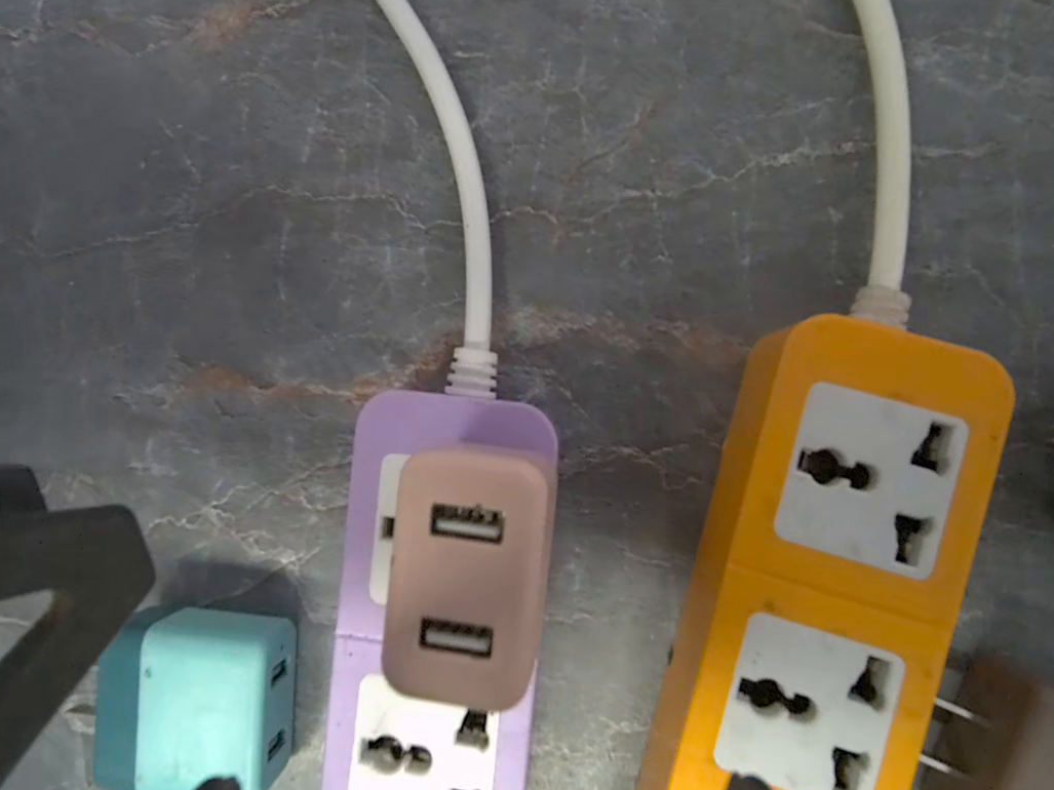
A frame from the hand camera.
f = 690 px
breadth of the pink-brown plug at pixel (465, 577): 1 in
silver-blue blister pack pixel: no silver-blue blister pack in this image
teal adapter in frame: true
